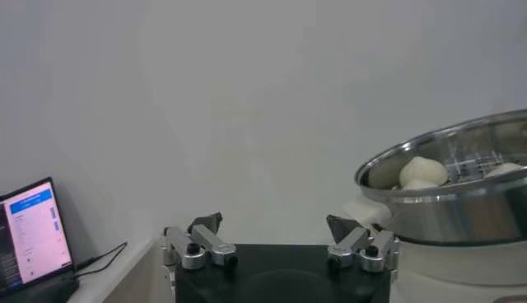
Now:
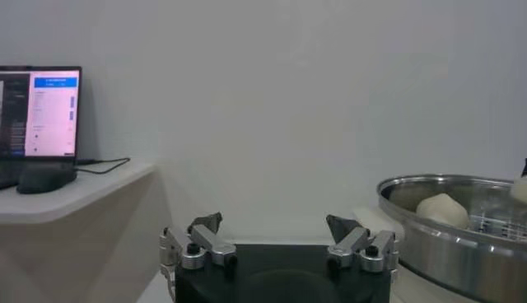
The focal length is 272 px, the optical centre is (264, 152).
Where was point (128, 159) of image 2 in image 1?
[126, 243]
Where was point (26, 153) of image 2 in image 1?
[24, 280]
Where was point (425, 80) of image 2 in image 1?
[360, 64]
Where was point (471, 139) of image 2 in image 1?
[423, 97]
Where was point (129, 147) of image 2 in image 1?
[121, 232]
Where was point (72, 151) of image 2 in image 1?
[68, 260]
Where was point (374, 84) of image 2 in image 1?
[319, 85]
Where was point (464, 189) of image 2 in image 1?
[429, 146]
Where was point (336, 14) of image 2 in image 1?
[260, 40]
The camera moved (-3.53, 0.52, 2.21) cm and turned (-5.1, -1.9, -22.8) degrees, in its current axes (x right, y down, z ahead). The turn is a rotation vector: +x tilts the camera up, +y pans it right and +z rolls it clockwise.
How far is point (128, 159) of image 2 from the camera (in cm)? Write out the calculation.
Same point in image 1: (126, 243)
Lens distortion: small
With the camera's turn undone = (126, 243) rotated by (5.1, 1.9, 22.8) degrees = (120, 160)
Shift in x = 120 - 128 = -8 px, too small to triangulate
Depth by eye ~ 71.4 cm
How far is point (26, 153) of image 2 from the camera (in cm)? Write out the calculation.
Same point in image 1: (24, 280)
Lens distortion: small
With the camera's turn undone = (24, 280) rotated by (5.1, 1.9, 22.8) degrees = (20, 154)
Shift in x = 20 - 26 = -6 px, too small to triangulate
Depth by eye ~ 67.3 cm
